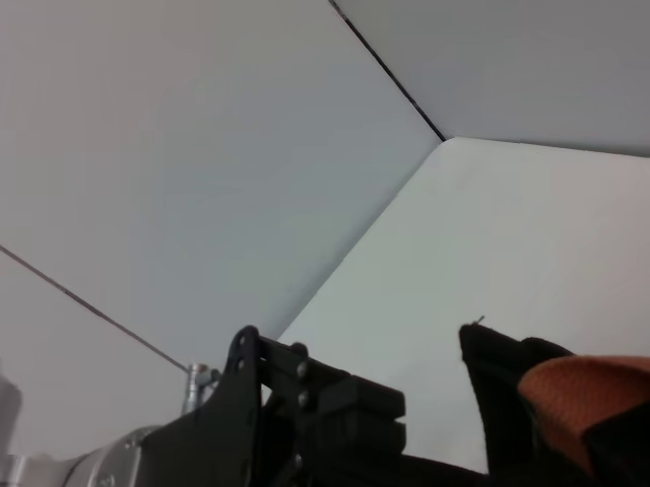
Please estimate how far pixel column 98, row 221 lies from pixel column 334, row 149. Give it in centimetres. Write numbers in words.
Twenty-six centimetres
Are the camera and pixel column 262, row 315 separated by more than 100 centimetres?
No
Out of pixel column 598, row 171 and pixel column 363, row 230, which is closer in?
Pixel column 598, row 171
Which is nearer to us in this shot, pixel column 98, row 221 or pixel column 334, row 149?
Pixel column 98, row 221
